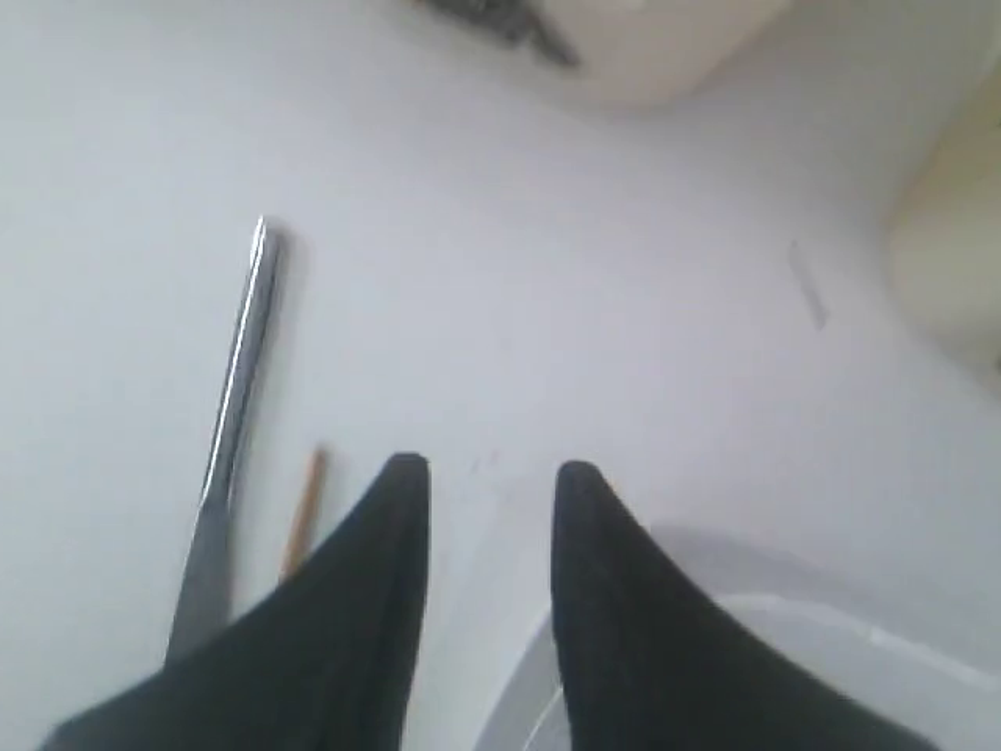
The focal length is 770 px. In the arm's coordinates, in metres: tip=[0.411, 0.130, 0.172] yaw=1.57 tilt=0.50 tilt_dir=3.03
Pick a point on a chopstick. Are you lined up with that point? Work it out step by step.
Chopstick: pixel (310, 492)
Spot straight below the gripper: (459, 491)
Error right in the picture ≈ -0.056 m
Error up in the picture ≈ -0.001 m
Picture right, in the arm's axes = (cos(yaw), sin(yaw)) = (cos(1.57), sin(1.57)) = (0.001, 1.000)
Picture up, in the arm's axes = (-sin(yaw), cos(yaw)) = (-1.000, 0.001)
Move = error right × picture right + error up × picture up = -0.056 × (0.001, 1.000) + (-0.001) × (-1.000, 0.001) = (0.001, -0.056) m
Target = tip + move = (0.411, 0.130) + (0.001, -0.056) = (0.412, 0.074) m
Distance to move = √(0.001² + (-0.056)²) = 0.056 m
Lined up (within 0.02 m)? 0.056 ≥ 0.02, so no
